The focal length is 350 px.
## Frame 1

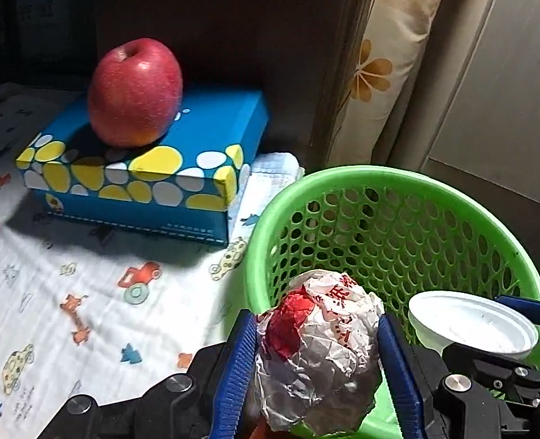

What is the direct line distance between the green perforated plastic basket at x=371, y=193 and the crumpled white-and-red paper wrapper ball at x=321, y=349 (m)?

0.27 metres

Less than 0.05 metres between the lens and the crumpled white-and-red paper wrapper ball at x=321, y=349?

no

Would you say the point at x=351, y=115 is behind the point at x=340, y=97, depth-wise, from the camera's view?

yes

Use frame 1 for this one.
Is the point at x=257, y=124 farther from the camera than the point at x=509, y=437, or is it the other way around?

the point at x=257, y=124

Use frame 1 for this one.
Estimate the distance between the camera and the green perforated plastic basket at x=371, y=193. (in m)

0.35 metres

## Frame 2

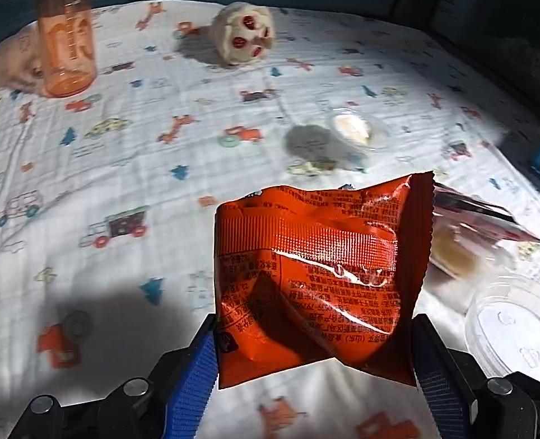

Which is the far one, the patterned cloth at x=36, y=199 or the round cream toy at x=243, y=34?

the round cream toy

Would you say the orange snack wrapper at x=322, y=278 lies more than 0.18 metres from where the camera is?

no

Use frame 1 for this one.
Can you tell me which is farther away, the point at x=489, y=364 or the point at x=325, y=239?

the point at x=325, y=239

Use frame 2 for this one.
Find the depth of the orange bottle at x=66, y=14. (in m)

0.28 metres

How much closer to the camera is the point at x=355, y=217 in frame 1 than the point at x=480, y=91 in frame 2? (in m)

0.18 metres

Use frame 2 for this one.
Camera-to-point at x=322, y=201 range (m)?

0.12 metres

